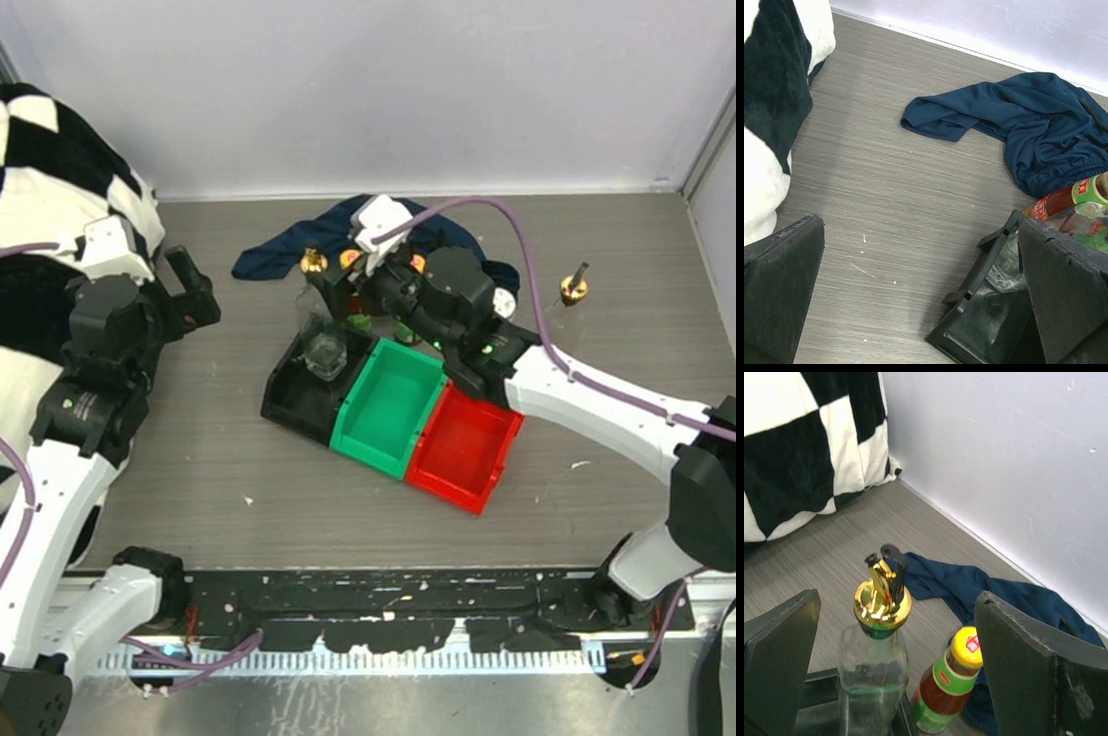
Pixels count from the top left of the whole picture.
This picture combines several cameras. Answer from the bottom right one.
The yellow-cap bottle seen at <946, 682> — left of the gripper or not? no
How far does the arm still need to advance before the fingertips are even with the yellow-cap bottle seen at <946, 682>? 0.9 inches
